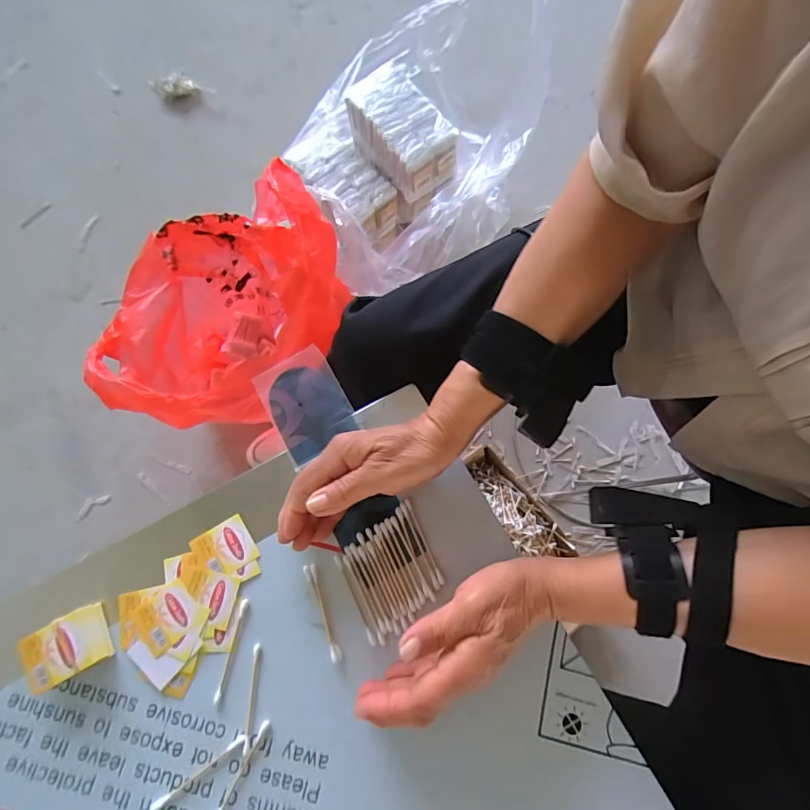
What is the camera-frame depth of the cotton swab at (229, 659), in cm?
33.1
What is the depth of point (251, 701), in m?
0.322
